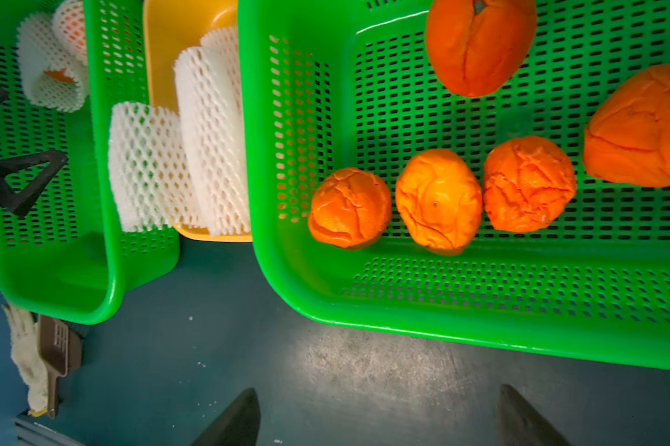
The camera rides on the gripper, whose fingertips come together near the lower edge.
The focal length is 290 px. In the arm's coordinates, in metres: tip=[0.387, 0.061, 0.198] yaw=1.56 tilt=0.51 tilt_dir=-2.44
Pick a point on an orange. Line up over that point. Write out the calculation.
Orange: pixel (437, 186)
Going straight down, the gripper lands at: (423, 319)
Gap right in the picture ≈ 0.002 m
Gap up in the picture ≈ 0.080 m
Picture right, in the arm's axes = (cos(yaw), sin(yaw)) = (cos(1.56), sin(1.56)) = (0.011, 1.000)
Picture up, in the arm's axes = (-sin(yaw), cos(yaw)) = (-1.000, 0.011)
Move = gap right · picture right + gap up · picture up = 0.002 · (0.011, 1.000) + 0.080 · (-1.000, 0.011) = (-0.080, 0.003) m
New position = tip + move = (0.387, 0.061) + (-0.080, 0.003) = (0.307, 0.064) m
Length of the move = √((-0.080)² + 0.003²) = 0.080 m
Lined up already (within 0.02 m)? 0.080 ≥ 0.02, so no
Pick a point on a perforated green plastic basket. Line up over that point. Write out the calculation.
Perforated green plastic basket: pixel (648, 281)
Going straight down, the gripper lands at: (423, 319)
Gap right in the picture ≈ 0.134 m
Gap up in the picture ≈ 0.021 m
Picture right, in the arm's axes = (cos(yaw), sin(yaw)) = (cos(1.56), sin(1.56)) = (0.011, 1.000)
Picture up, in the arm's axes = (-sin(yaw), cos(yaw)) = (-1.000, 0.011)
Move = gap right · picture right + gap up · picture up = 0.134 · (0.011, 1.000) + 0.021 · (-1.000, 0.011) = (-0.020, 0.134) m
New position = tip + move = (0.387, 0.061) + (-0.020, 0.134) = (0.367, 0.195) m
Length of the move = √((-0.020)² + 0.134²) = 0.135 m
Lined up already (within 0.02 m)? 0.135 ≥ 0.02, so no
